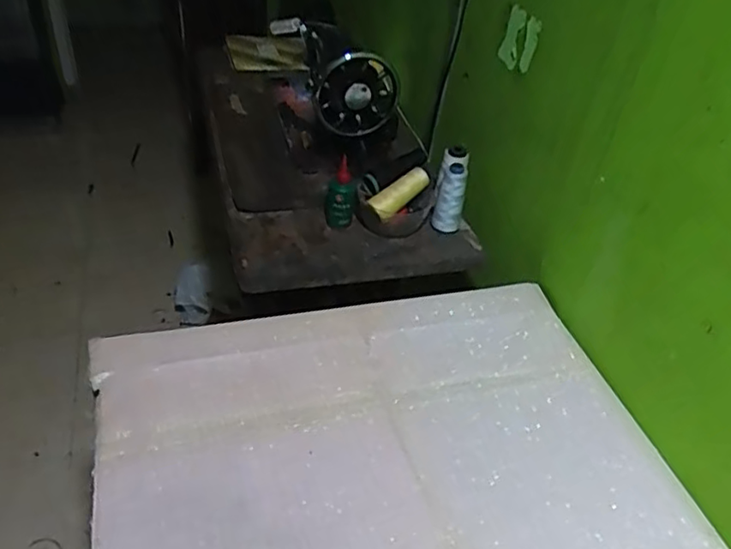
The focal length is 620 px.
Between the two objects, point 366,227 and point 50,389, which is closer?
point 366,227

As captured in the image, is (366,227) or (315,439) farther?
(366,227)

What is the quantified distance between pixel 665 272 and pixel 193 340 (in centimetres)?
56.7

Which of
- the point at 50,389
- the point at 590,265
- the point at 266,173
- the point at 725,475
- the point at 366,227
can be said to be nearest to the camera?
the point at 725,475

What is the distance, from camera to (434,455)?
69.2 cm

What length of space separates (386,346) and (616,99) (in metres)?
0.423

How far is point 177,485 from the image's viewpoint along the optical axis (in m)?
0.635

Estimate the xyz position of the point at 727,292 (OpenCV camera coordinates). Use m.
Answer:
(0.363, 0.018, 0.625)

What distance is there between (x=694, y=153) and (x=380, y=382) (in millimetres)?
431

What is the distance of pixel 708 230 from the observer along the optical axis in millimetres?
653

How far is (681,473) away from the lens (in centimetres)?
65.8

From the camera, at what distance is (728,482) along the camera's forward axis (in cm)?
60.7

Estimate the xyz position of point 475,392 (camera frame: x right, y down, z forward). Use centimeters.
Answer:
(13.5, 14.5, 76.8)

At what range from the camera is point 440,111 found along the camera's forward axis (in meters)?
1.205

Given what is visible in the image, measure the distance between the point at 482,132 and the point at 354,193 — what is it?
0.263m

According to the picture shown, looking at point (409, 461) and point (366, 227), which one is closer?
point (409, 461)

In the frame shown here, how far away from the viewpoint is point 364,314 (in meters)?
0.846

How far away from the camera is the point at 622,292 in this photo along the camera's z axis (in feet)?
2.544

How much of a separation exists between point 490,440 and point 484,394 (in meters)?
0.068

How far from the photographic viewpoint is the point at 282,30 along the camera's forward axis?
1286mm

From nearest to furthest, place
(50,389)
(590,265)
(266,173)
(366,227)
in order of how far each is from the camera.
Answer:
(590,265) < (366,227) < (266,173) < (50,389)

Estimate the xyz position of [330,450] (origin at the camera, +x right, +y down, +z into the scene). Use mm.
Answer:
(-39, 193, 684)

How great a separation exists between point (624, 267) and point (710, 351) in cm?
16.0
